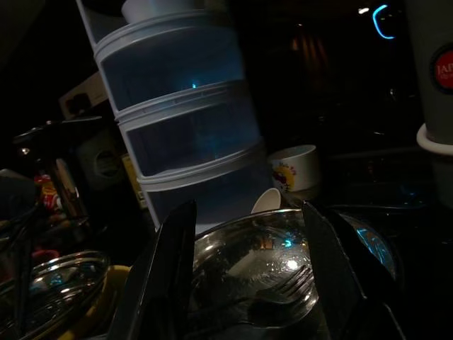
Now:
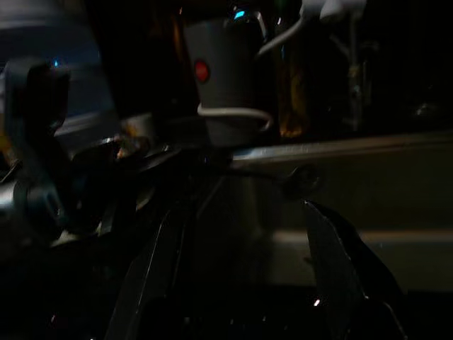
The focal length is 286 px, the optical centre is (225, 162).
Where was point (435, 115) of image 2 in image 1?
out of view
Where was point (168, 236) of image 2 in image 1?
on the gripper
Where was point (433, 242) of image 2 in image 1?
out of view
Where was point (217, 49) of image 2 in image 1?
out of view
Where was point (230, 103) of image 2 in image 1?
out of view
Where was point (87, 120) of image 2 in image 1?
[228, 163]
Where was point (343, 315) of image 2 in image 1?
on the gripper
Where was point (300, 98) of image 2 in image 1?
out of view
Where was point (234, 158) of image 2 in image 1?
out of view
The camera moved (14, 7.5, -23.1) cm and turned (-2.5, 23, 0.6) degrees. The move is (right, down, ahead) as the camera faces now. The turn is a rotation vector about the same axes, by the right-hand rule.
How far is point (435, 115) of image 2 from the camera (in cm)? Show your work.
In image 1: out of view, so can't triangulate
Depth by eye ≈ 52.7 cm
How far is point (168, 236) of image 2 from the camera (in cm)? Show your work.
In image 1: it moves with the camera, so can't triangulate
Depth by eye ≈ 8.1 cm
